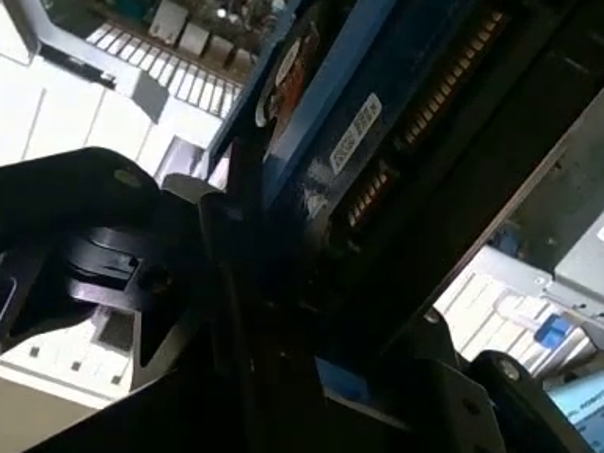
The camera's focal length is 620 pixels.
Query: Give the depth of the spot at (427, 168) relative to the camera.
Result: I'd estimate 98 mm.
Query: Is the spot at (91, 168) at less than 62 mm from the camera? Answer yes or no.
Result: no
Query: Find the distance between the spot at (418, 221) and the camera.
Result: About 101 mm from the camera.
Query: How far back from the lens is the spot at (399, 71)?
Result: Somewhere near 106 mm.
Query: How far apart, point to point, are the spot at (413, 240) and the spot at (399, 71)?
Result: Roughly 29 mm.
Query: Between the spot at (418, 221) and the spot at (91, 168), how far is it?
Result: ~56 mm
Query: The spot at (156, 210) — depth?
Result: It's roughly 111 mm from the lens.
